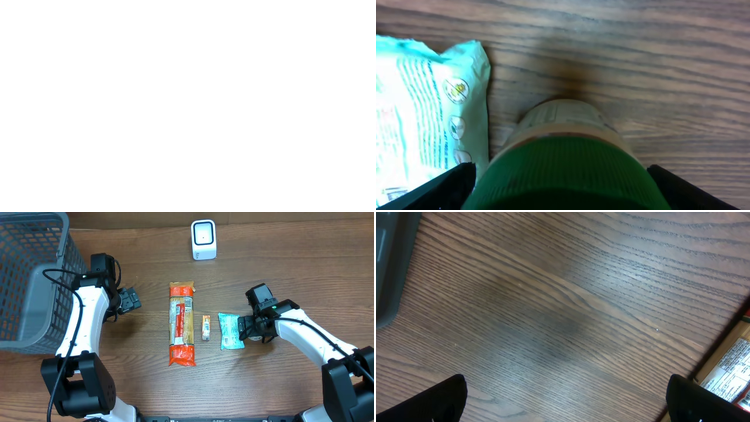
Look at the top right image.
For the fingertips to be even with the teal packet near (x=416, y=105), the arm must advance 1.5 centimeters.
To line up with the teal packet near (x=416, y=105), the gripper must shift left.
